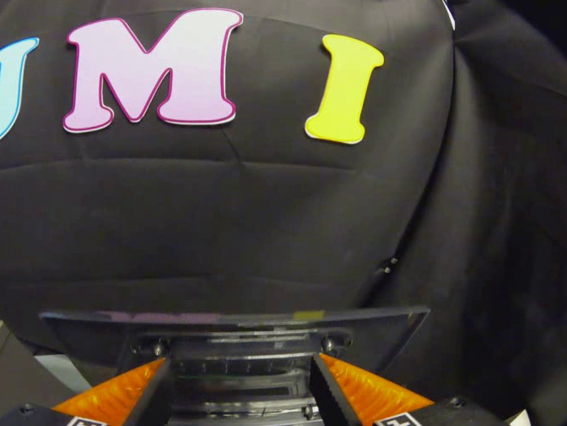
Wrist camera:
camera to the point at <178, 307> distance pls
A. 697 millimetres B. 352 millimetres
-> A.
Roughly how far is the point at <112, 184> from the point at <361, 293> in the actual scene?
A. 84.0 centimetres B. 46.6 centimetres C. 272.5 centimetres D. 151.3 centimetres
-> A.
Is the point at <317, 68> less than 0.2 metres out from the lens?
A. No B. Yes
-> A.
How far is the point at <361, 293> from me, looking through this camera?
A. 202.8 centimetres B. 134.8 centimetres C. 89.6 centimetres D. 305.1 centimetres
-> C.
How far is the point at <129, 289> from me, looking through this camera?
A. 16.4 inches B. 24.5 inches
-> B.
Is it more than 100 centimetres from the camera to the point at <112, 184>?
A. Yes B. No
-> B.
